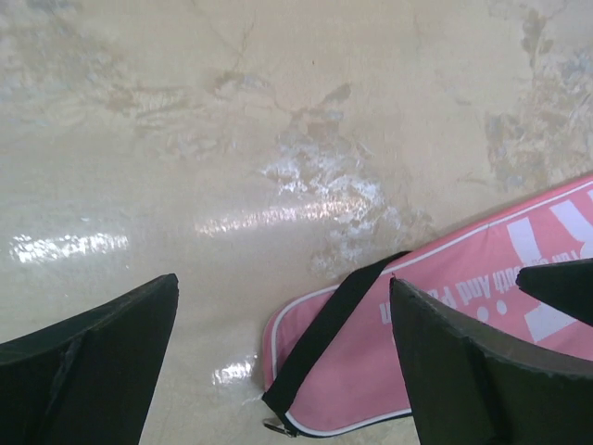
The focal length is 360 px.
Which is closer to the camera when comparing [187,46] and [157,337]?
[157,337]

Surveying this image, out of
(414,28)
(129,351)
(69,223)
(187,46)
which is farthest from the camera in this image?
(414,28)

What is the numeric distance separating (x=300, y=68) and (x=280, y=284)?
185 millimetres

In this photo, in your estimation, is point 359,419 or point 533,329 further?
point 533,329

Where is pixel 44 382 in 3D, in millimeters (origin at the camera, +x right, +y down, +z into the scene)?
(-50, 30, 69)

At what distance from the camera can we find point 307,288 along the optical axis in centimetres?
28.7

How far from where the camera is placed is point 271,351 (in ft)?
0.858

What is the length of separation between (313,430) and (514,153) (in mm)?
321

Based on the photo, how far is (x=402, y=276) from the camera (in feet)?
0.931

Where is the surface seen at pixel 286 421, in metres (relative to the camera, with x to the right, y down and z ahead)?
(-0.011, 0.133, 0.244)

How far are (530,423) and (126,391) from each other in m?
0.102

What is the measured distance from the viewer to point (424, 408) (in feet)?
0.348

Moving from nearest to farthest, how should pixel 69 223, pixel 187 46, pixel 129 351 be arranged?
pixel 129 351
pixel 69 223
pixel 187 46

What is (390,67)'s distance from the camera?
339 millimetres

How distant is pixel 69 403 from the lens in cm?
7.8

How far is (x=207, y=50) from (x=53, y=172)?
14.9 centimetres

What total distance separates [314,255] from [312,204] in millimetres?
42

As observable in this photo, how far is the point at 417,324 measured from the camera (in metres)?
0.113

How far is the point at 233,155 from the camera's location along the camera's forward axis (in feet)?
0.939

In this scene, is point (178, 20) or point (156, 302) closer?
point (156, 302)

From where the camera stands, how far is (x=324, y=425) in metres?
0.248

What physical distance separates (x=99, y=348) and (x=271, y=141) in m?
0.231

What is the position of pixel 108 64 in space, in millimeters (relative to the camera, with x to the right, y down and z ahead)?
(-147, -122, 271)
